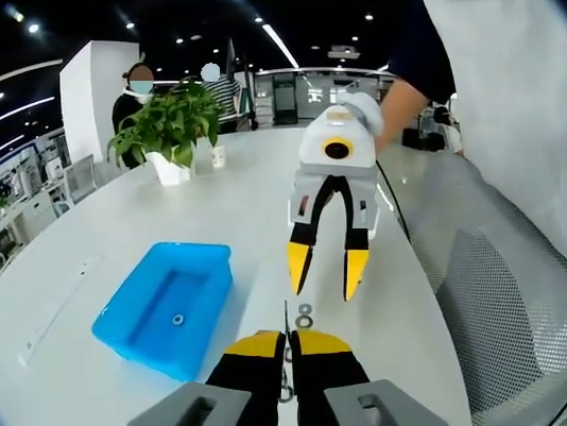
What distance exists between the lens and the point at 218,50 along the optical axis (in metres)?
3.752

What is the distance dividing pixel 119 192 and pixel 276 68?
5753 millimetres

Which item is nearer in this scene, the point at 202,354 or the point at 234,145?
the point at 202,354

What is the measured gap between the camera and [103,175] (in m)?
2.252

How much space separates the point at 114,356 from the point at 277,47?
557.8 centimetres

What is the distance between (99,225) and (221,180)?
1.320ft

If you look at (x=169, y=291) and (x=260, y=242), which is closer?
(x=169, y=291)

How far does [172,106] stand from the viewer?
1.796 ft

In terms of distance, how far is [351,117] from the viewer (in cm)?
18.9

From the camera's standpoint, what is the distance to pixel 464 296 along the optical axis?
0.205m

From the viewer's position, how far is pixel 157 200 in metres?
0.576

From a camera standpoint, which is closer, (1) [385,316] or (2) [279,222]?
(1) [385,316]

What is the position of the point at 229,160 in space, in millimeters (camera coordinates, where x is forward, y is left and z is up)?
(882, 217, 214)

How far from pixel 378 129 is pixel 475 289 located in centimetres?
23.0

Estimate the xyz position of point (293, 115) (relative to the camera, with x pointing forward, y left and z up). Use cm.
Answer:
(559.4, -26.1, 261.0)

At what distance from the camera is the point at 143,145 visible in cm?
54.4

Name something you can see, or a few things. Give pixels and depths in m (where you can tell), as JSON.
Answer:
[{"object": "mesh office chair", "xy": [515, 325]}, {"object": "tweezers", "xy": [286, 320]}, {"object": "potted plant", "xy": [170, 133], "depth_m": 0.561}]

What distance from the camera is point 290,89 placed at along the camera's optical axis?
5250 millimetres
